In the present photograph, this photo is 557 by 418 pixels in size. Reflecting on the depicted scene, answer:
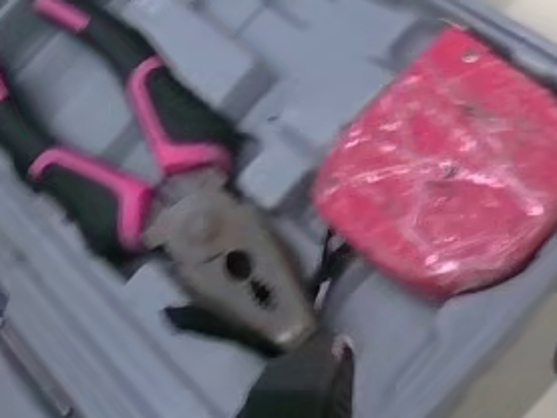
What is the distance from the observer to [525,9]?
0.676ft

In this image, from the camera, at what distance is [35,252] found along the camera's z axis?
222 mm

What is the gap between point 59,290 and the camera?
0.697 ft

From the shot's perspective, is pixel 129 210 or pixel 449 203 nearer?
pixel 449 203

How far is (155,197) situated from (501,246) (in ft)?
0.307

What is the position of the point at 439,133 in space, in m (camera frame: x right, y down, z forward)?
(0.037, -0.017, 0.181)

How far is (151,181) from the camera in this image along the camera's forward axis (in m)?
0.220

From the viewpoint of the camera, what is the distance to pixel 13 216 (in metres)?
0.231

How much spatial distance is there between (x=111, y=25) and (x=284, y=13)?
52 millimetres

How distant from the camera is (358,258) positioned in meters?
0.193

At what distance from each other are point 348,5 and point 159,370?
109mm

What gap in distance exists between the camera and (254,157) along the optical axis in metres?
0.213

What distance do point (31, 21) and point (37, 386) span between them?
0.399 ft

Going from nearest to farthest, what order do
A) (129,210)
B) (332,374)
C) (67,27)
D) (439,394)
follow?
(332,374)
(439,394)
(129,210)
(67,27)

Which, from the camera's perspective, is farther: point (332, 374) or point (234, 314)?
point (234, 314)

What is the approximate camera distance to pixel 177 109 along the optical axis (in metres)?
0.221

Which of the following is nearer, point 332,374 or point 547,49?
point 332,374

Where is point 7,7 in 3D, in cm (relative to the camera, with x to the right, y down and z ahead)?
(-8.4, -6.2, 27.2)

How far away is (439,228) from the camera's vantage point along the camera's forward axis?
6.74 inches

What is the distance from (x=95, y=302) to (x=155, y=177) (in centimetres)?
3.7

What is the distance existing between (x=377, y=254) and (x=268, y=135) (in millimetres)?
54

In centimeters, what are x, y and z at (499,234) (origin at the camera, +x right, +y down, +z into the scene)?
(4.7, 0.5, 16.4)

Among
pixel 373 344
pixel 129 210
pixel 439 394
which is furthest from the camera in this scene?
pixel 129 210
